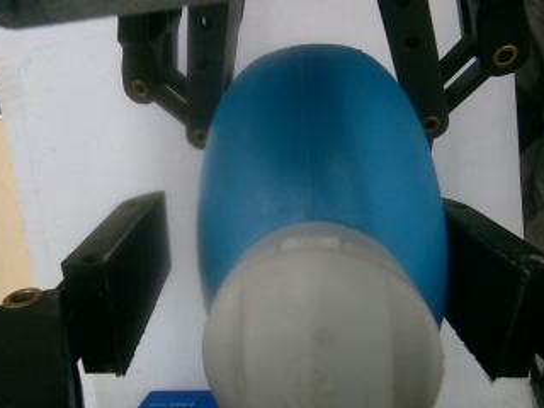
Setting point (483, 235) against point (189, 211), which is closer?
point (483, 235)

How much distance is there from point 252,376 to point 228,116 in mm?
41

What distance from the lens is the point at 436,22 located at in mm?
335

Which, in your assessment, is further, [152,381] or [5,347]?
[152,381]

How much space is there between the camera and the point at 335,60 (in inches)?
2.70

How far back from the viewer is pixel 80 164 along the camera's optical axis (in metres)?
0.38

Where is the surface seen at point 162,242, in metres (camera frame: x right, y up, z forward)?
(-0.035, -0.012, 0.117)

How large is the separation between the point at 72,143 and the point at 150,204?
0.32 meters

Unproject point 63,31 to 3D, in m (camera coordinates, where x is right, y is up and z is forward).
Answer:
(-0.211, 0.175, 0.361)

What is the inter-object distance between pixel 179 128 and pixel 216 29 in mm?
301

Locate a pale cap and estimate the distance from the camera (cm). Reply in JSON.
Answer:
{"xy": [323, 327], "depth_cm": 3.6}

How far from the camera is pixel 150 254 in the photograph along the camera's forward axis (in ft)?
0.35

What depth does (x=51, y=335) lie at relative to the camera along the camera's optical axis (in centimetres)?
6.7

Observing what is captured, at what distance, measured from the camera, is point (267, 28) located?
0.35 metres

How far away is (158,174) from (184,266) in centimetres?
9.8

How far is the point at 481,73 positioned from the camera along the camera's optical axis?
8.0 cm

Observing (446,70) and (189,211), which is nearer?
(446,70)

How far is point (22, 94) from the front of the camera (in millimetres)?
371
